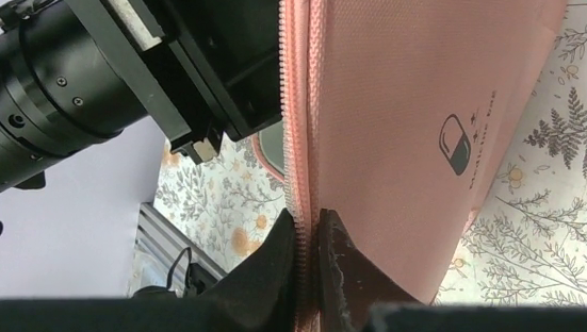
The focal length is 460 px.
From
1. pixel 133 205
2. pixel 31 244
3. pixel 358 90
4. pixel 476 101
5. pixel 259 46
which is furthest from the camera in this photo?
pixel 133 205

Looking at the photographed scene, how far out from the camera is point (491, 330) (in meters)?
0.03

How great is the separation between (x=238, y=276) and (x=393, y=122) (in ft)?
0.30

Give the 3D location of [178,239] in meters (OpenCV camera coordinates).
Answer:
(-0.187, 0.121, 0.763)

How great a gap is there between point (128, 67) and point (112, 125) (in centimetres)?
3.9

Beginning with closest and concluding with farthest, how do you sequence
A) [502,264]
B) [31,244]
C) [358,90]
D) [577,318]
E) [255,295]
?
1. [577,318]
2. [255,295]
3. [358,90]
4. [502,264]
5. [31,244]

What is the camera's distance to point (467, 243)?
15.72 inches

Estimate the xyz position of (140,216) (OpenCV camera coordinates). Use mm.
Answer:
(-283, 93, 866)

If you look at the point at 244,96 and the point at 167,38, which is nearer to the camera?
the point at 167,38

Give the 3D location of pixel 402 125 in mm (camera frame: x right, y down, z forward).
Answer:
(39, -15, 163)

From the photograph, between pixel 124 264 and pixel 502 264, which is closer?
pixel 502 264

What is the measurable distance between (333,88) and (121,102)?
0.09 metres

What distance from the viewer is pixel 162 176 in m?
0.81

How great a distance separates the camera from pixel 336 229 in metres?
0.12

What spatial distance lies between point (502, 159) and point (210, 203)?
44.2 cm

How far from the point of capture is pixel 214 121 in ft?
0.60

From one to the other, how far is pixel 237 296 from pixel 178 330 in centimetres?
4.7

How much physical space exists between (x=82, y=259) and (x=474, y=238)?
0.69m

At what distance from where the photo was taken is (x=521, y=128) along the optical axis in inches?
14.38

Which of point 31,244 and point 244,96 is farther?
point 31,244

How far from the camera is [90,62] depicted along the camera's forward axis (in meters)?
0.17

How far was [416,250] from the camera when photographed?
0.19m

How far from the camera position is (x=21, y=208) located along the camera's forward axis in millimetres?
734
